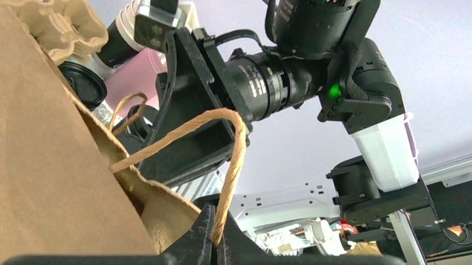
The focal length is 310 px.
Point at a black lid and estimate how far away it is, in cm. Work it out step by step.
Pixel: (87, 84)
Edge pixels: (71, 61), (100, 103)
Apparent span = √((100 - 71)² + (103 - 61)²) = 51 px
Actual span ≈ 8.6 cm
Distance = focal length × actual span / apparent span = 310 × 8.6 / 51 = 52.3 cm
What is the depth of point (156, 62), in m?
0.57
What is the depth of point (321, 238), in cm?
97.1
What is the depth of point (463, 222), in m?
0.83
